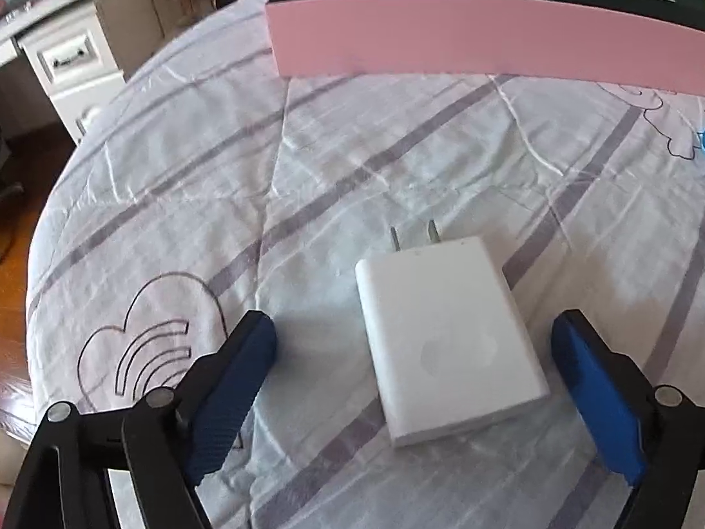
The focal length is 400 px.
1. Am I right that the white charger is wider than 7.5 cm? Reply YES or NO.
NO
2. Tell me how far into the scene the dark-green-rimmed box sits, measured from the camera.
17.6 cm
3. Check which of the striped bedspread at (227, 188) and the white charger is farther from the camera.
The striped bedspread
